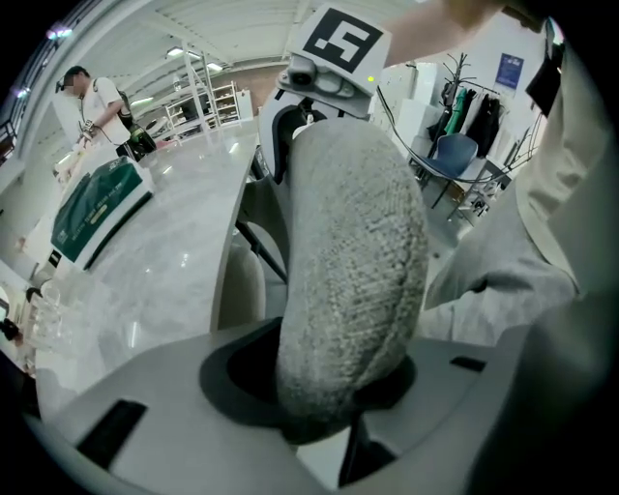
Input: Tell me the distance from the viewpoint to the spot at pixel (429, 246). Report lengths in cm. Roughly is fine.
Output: 103 centimetres
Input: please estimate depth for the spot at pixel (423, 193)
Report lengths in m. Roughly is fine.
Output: 1.45 metres
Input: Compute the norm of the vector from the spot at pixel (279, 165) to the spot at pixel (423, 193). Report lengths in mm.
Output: 2030 millimetres
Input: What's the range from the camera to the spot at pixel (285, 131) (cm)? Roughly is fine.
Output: 16 centimetres
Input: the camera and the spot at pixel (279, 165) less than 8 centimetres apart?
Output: no
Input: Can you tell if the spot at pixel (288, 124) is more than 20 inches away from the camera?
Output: no
